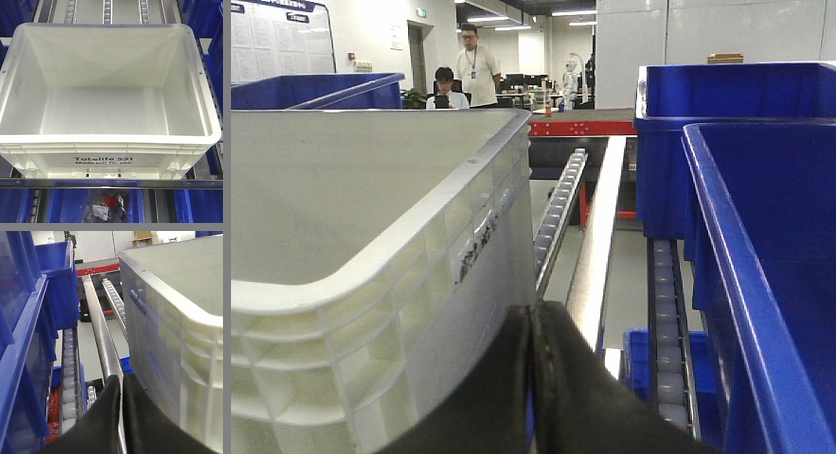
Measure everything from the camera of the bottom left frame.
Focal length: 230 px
The white bin near 201,352: how far in front of the fingers, along the direction the hand points, in inches?

1.7 inches

lateral delta fingertips to the white bin near 201,352
Use inches.

right: 2.2 inches

